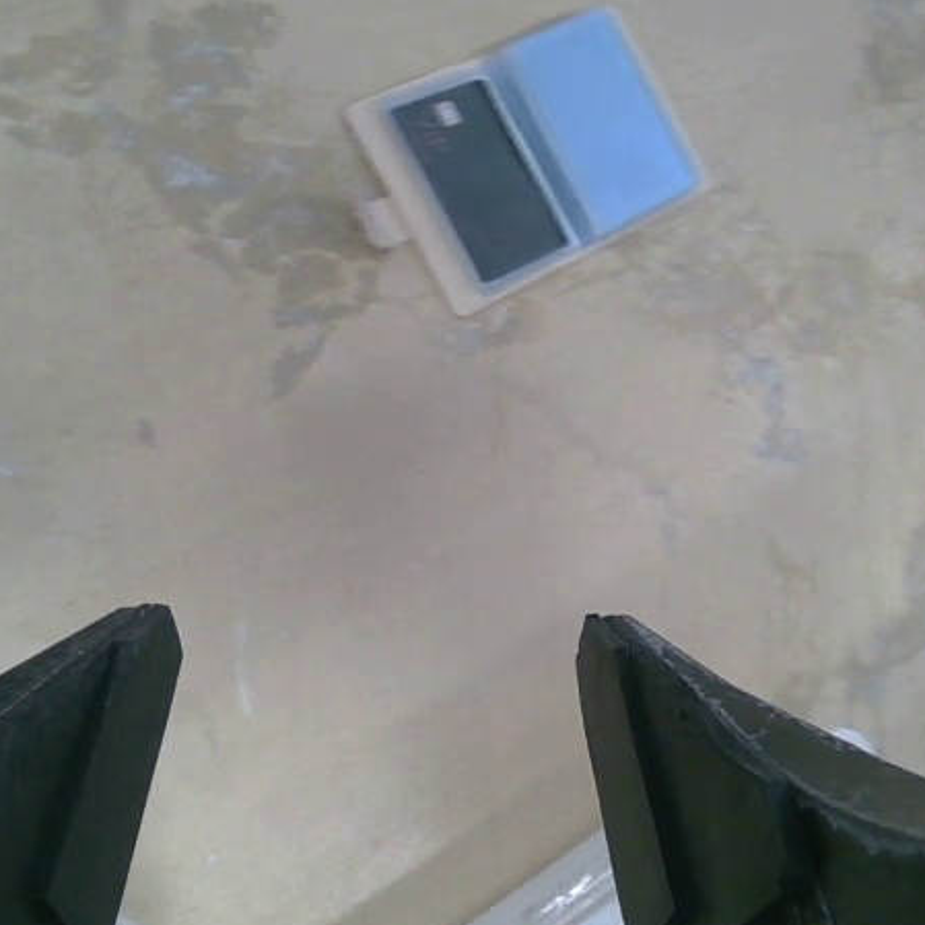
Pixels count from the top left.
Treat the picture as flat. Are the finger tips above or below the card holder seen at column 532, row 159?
below
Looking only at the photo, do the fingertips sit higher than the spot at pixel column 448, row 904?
yes
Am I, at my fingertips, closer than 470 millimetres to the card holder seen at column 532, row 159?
yes
